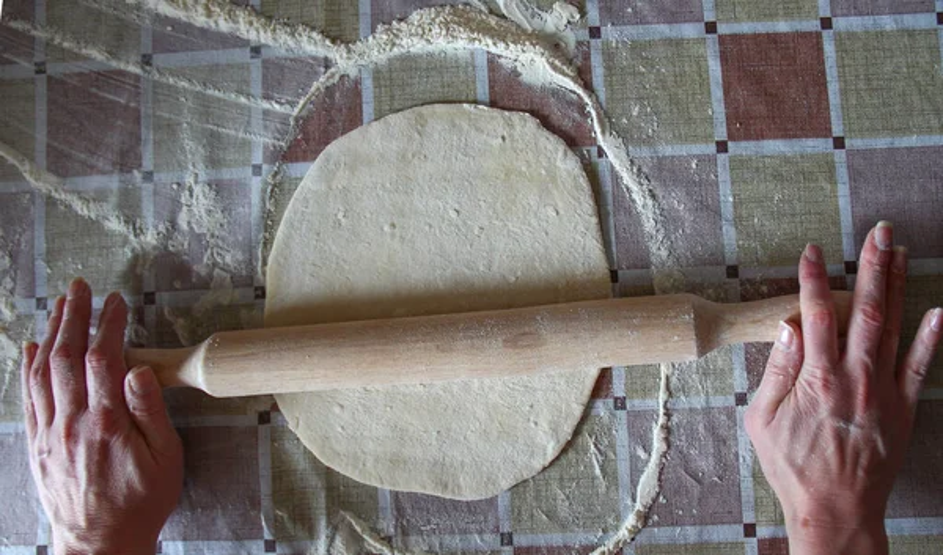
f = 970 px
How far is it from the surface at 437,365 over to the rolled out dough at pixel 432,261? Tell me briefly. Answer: They're about 7.2 cm apart.
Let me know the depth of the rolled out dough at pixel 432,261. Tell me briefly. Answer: About 59.3 cm from the camera.
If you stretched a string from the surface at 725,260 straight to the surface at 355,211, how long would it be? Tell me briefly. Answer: About 23.1 cm, straight-line.
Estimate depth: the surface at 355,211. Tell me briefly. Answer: Roughly 59.9 cm from the viewpoint.
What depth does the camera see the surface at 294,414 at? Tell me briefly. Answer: Close to 59.3 cm.
